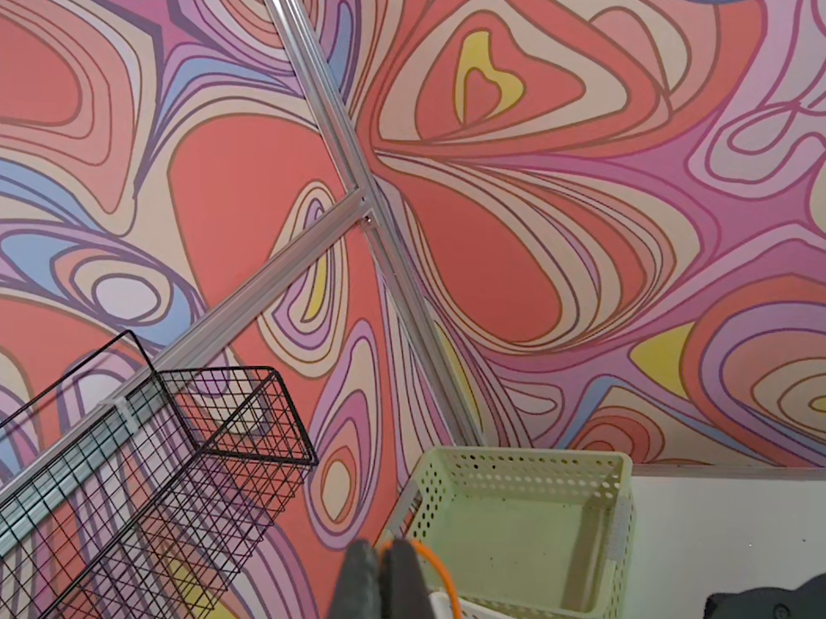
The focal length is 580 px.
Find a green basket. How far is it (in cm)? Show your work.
Pixel: (520, 519)
Edges: (395, 507), (628, 555)
Span in the image = sqrt((628 - 395)^2 + (555 - 507)^2) = 238 px
Physical span: about 30.7 cm
Distance = focal length * physical span / span in the image = 580 * 30.7 / 238 = 74.8 cm
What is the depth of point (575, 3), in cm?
61.5
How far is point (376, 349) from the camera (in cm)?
84.1
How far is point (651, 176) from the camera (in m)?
0.66
